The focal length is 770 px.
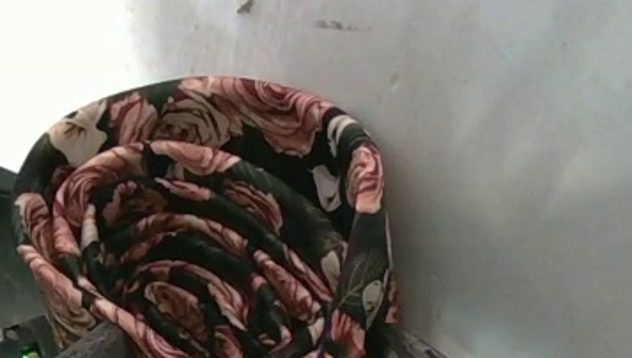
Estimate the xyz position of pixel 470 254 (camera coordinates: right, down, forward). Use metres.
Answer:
(0.027, 0.014, 0.140)

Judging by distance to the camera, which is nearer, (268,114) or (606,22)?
(606,22)

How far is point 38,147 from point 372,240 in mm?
80

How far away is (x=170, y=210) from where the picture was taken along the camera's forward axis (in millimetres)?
171

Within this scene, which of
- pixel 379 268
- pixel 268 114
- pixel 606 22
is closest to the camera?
pixel 606 22

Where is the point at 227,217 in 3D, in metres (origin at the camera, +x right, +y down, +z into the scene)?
(-0.020, 0.009, 0.168)

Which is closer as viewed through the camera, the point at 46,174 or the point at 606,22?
the point at 606,22

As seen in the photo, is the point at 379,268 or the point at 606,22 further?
the point at 379,268

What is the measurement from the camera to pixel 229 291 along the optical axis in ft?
0.550

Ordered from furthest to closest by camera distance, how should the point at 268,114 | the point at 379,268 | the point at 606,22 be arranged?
the point at 268,114, the point at 379,268, the point at 606,22

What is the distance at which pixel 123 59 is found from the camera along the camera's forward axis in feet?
0.797

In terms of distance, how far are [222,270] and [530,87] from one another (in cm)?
7.9

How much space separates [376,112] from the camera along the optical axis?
152mm

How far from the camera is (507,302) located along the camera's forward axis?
0.136 meters

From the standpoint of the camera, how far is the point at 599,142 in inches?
4.49

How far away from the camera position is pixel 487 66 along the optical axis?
0.127 meters

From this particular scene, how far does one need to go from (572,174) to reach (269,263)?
7.0cm

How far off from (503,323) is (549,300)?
12 mm

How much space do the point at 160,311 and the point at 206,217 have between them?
24 mm

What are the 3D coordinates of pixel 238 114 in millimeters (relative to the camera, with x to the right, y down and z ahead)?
(-17, -14, 166)

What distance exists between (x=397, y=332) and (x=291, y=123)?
5.1cm

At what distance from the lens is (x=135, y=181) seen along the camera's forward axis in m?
0.168

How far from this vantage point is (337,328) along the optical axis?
13.3 centimetres
